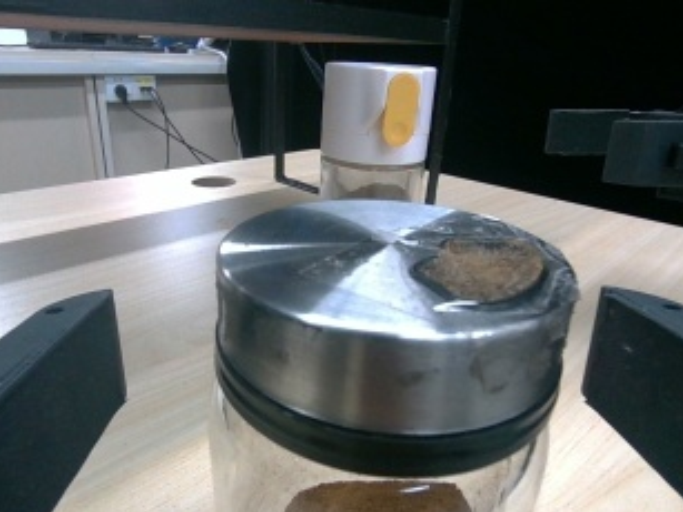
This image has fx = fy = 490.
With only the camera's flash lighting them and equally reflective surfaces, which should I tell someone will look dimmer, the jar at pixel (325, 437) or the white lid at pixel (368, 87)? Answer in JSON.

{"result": "the white lid"}

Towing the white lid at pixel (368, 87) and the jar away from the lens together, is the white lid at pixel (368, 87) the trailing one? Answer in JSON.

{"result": "no"}

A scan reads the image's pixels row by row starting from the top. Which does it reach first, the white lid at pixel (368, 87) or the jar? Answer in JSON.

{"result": "the white lid"}

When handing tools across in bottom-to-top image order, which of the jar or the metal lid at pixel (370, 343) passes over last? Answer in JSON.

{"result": "the metal lid"}

